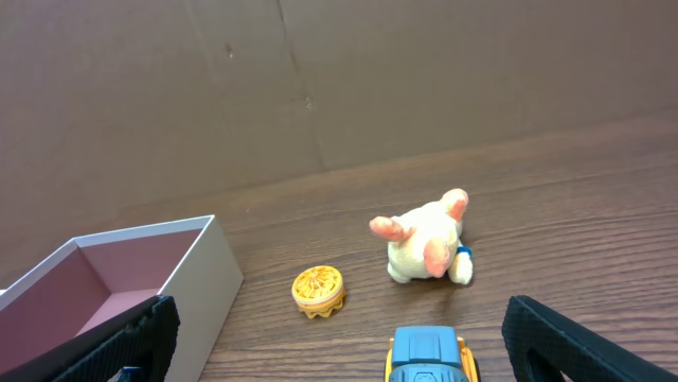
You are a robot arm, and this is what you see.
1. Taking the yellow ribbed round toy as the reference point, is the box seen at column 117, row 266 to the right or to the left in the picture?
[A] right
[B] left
[B] left
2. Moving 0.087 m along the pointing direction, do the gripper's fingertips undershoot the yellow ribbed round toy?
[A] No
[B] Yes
[B] Yes
